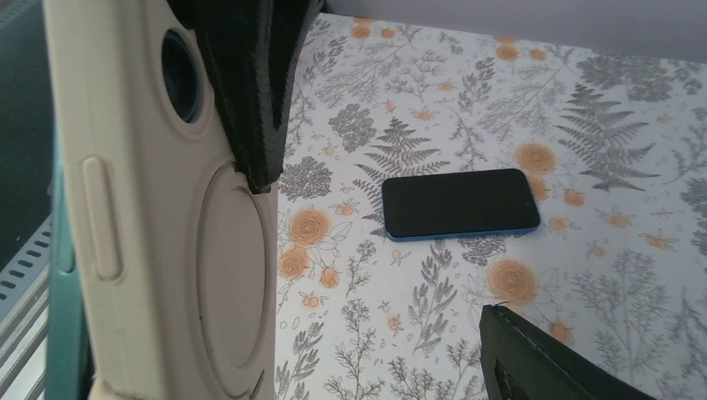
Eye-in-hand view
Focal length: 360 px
Question: Straight-line distance, pixel (445, 317) to pixel (640, 105)?
A: 0.071 meters
B: 0.121 meters
C: 0.205 meters
D: 0.347 meters
Answer: D

Question: Straight-line distance, pixel (345, 231) to pixel (411, 362)?
A: 0.078 meters
B: 0.132 meters
Answer: B

Question: Straight-line distance, pixel (283, 258) to pixel (679, 48)?
A: 1.627 meters
B: 1.156 meters
C: 0.584 meters
D: 0.821 meters
Answer: C

Question: Range to pixel (345, 231)?
A: 0.686 meters
B: 0.094 meters
C: 0.182 meters
D: 0.354 meters
Answer: D

Question: Need the closer of pixel (283, 258) and pixel (411, 362) to the camera.
A: pixel (283, 258)
B: pixel (411, 362)
Answer: B

Question: How far does pixel (679, 48) lie from the point of view of this shot?
A: 0.477 meters
B: 0.309 meters
Answer: A

Question: When you look at this picture and think about how far things are from the camera, which would you say is nearer, pixel (445, 317) or pixel (38, 157)?
A: pixel (445, 317)
B: pixel (38, 157)
Answer: A

Question: please estimate depth for pixel (640, 105)
A: 0.411 meters
B: 0.191 meters
Answer: A

